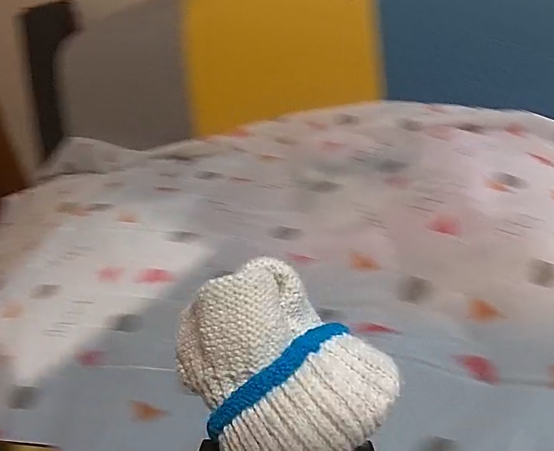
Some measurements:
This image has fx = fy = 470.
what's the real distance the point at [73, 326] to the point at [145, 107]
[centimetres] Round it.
about 63 centimetres

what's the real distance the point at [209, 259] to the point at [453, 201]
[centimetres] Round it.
about 31 centimetres

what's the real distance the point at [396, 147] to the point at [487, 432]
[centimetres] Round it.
about 48 centimetres

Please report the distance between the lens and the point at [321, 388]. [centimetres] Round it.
about 9 centimetres

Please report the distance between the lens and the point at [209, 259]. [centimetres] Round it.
about 58 centimetres

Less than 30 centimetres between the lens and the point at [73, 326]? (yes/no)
no

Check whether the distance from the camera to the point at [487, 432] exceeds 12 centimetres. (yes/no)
yes

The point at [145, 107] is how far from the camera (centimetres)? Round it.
about 99 centimetres

